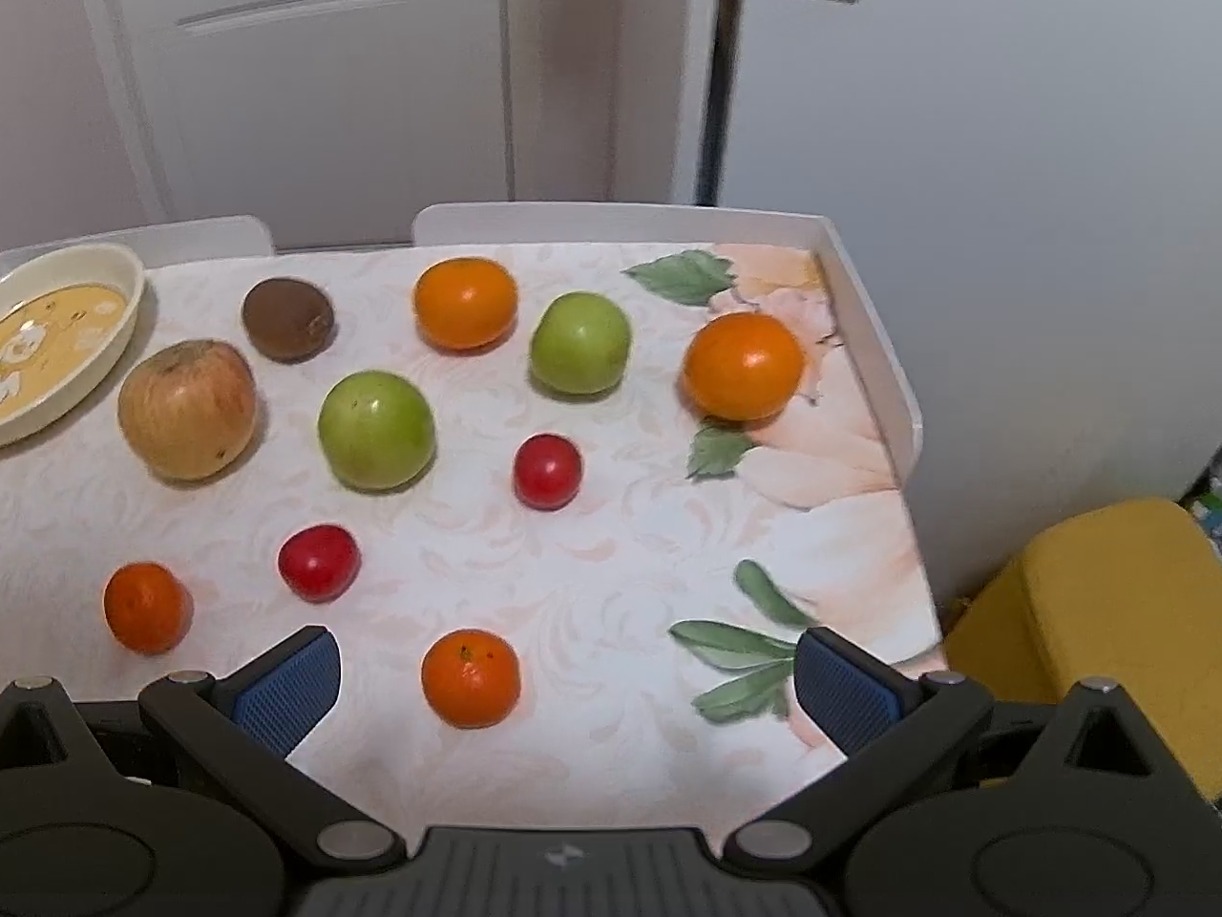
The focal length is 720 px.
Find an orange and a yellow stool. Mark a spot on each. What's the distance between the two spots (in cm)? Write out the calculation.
Orange: at (464, 298), depth: about 37.3 cm
Yellow stool: at (1122, 591), depth: about 63.9 cm
Offset in the image plane: about 75.7 cm
Depth offset = 63.9 - 37.3 = 26.6 cm
Total distance = sqrt(offset in the image plane^2 + depth offset^2) = sqrt(75.7^2 + 26.6^2) = 80.2 cm
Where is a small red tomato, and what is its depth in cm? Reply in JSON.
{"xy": [321, 561], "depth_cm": 28.3}
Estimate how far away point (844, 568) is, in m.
0.30
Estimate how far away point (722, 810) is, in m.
0.24
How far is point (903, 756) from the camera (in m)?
0.07
